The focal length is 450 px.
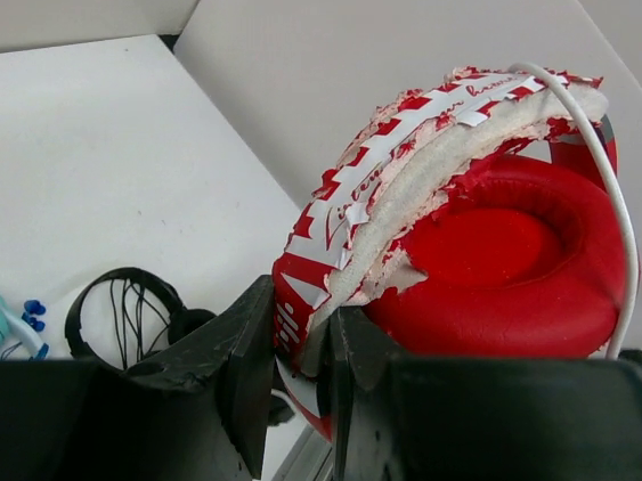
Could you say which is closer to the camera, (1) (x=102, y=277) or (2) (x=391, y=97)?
(1) (x=102, y=277)

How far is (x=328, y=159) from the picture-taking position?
86.3 cm

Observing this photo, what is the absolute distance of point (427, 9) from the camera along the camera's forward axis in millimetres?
658

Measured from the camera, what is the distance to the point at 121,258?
604mm

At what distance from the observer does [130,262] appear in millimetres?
609

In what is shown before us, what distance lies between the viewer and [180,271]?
0.653 m

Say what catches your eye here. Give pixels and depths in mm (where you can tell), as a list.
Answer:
- thin white cable (610, 177)
- red headband (411, 177): 107 mm
- glossy red cup (490, 245): 127 mm

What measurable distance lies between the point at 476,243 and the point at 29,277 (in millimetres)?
552

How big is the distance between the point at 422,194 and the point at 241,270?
0.638m

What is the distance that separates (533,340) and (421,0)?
2.196ft

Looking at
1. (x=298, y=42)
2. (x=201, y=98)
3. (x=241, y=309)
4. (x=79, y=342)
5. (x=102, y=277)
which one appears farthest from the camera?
(x=201, y=98)

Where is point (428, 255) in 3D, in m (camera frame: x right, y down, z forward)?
(0.030, 0.004, 0.125)

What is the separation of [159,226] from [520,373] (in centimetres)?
68.0

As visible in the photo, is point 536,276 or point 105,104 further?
point 105,104

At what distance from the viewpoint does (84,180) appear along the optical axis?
2.036 feet

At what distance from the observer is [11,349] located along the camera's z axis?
47.0 cm

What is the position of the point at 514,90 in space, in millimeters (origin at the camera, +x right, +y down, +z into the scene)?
(50, -39, 115)

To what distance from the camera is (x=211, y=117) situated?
84.6cm
